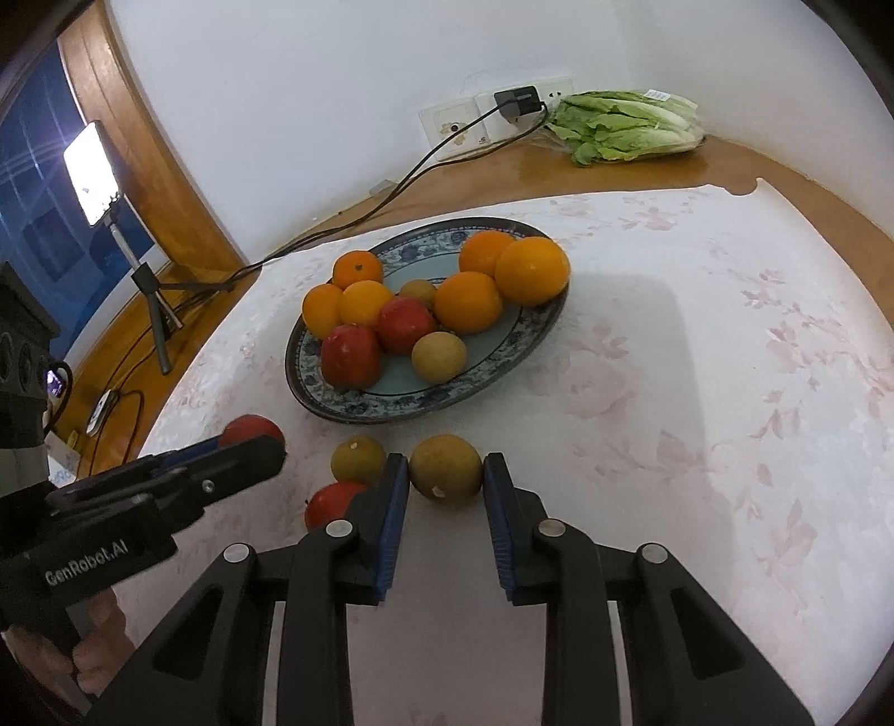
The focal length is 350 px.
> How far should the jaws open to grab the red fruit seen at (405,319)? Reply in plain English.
The red fruit seen at (405,319): about 2.9 cm.
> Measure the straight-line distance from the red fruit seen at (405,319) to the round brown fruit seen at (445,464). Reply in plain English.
About 7.9 cm apart.
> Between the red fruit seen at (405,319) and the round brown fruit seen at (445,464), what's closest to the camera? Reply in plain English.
Closer: the round brown fruit
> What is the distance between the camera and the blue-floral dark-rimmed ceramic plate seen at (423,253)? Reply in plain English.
It's roughly 25.0 cm from the lens.
